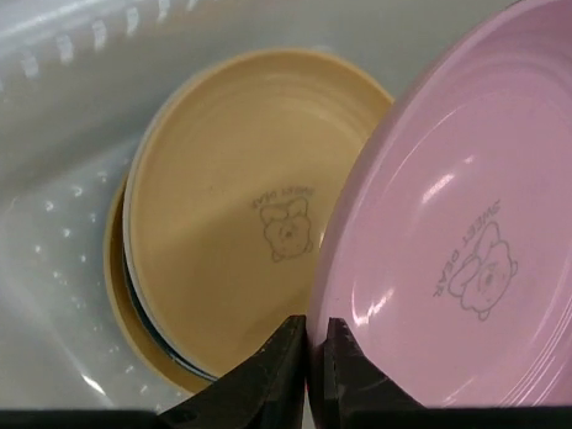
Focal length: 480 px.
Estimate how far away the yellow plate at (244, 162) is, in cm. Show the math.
Physical size ≈ 17.2 cm
Edge pixels: (174, 346), (295, 51)
Size in pixels = √((295 - 174)² + (346 - 51)²) = 319 px
Depth = focal length × physical size / size in pixels = 480 × 17.2 / 319 = 25.9 cm
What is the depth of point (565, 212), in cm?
21.3
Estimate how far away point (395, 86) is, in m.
0.387
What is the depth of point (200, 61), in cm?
30.5
